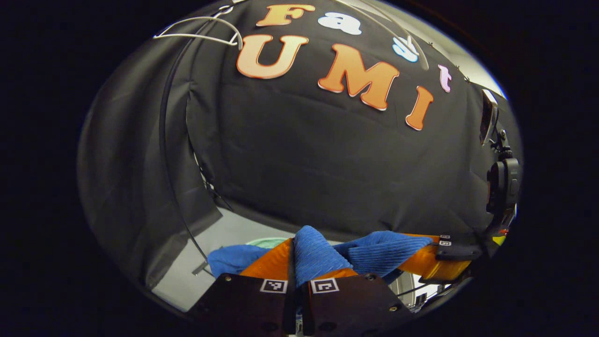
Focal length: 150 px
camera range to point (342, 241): 0.886 meters.
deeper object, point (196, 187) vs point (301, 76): Point (196, 187).
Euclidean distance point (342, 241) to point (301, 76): 1.099 meters.
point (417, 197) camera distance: 0.716 meters.
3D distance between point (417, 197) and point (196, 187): 1.305 meters.
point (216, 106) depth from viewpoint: 0.585 meters.
